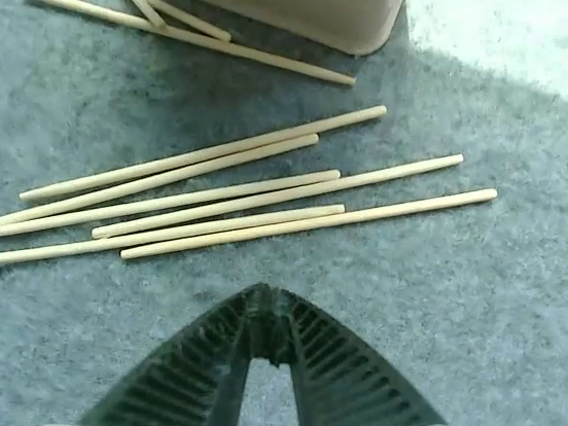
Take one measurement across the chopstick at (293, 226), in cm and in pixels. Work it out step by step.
Real span ≈ 19.4 cm
Edges: (120, 255), (496, 194)
Apparent span = sqrt((496 - 120)^2 + (255 - 194)^2) = 381 px
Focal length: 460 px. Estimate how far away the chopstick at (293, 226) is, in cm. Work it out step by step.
Distance = focal length * real span / apparent span = 460 * 19.4 / 381 = 23.4 cm
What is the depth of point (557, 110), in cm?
25.2
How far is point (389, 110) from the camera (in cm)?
25.1
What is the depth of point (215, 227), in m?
0.236
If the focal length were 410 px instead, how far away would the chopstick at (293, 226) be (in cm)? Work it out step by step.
Distance = focal length * real span / apparent span = 410 * 19.4 / 381 = 20.9 cm
